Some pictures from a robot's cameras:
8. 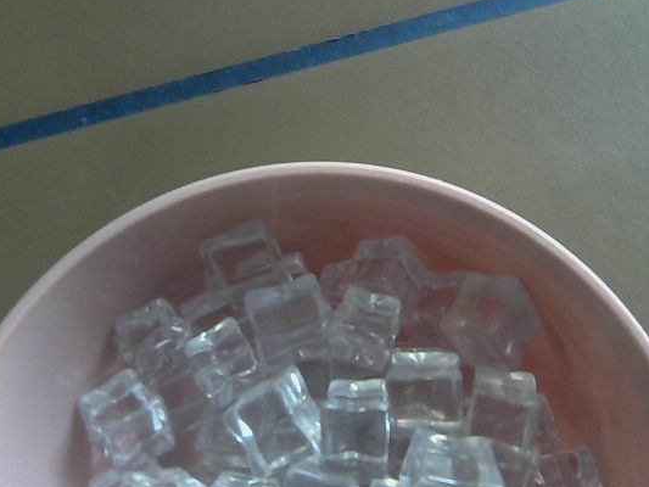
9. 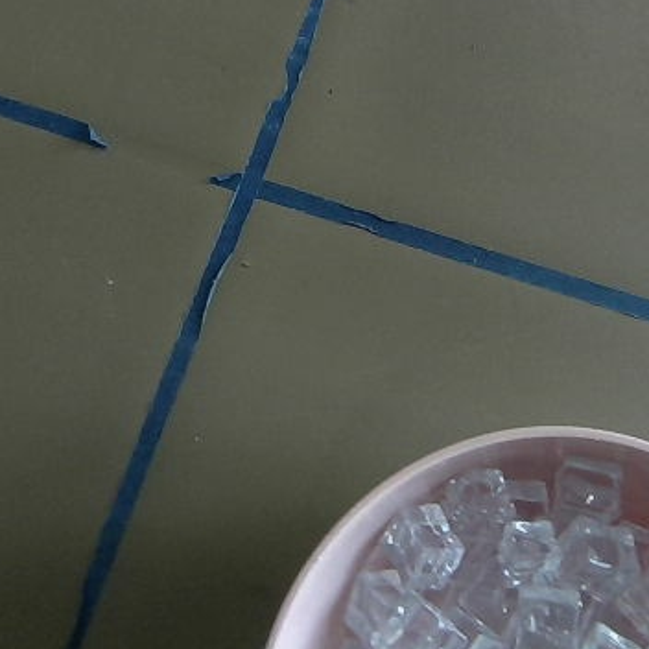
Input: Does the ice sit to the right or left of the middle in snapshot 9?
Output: right
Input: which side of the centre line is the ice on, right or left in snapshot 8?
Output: right
